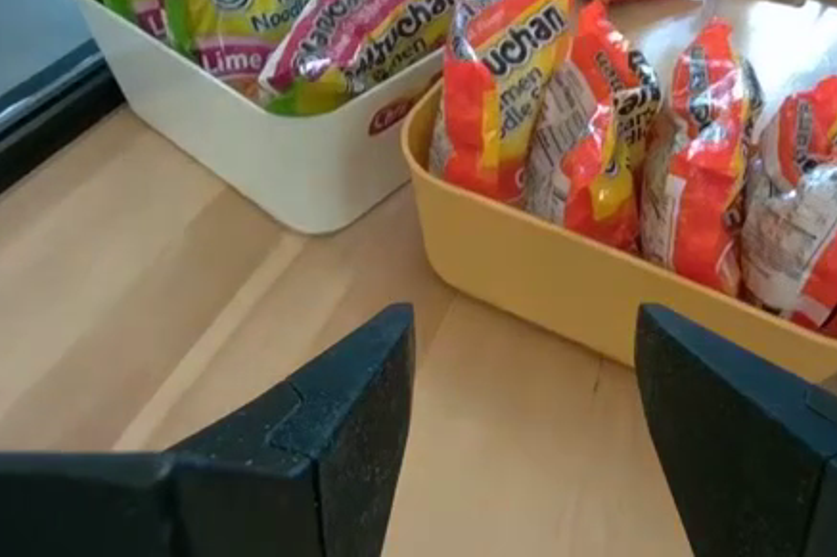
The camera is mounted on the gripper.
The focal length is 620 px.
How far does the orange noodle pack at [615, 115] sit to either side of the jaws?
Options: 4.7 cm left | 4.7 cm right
4.7 cm right
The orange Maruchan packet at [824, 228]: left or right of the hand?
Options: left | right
right
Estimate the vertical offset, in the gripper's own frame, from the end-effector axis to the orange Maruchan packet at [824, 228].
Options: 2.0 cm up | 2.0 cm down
2.0 cm down
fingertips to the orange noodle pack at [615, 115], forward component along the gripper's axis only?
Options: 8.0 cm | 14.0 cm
14.0 cm
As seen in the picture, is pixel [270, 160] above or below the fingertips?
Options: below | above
above
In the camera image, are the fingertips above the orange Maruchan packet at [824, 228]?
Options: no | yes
no
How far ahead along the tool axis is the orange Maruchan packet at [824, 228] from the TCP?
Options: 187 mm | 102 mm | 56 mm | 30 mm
102 mm
